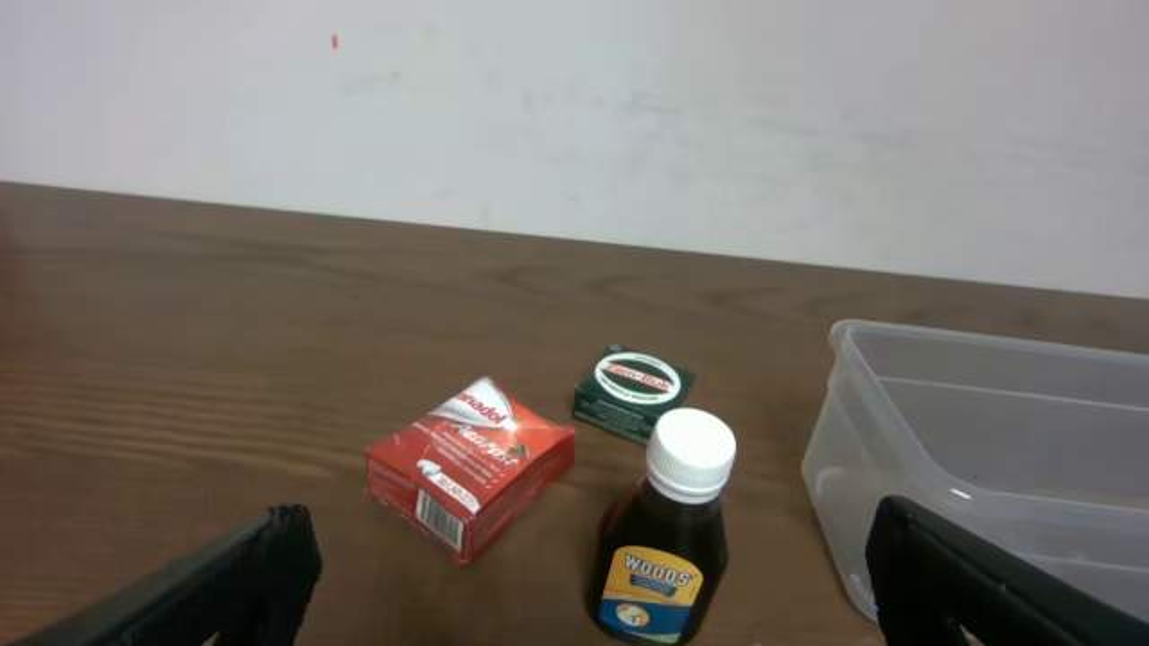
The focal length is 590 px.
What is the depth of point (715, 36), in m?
0.518
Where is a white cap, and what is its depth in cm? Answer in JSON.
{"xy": [692, 445], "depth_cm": 20.4}
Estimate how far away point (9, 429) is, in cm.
31.6
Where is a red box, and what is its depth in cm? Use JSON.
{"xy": [460, 469], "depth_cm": 28.1}
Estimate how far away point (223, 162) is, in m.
0.578
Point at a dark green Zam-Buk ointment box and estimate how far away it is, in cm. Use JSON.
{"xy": [636, 386], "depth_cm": 37.1}
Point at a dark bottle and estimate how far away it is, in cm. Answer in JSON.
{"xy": [659, 562], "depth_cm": 22.1}
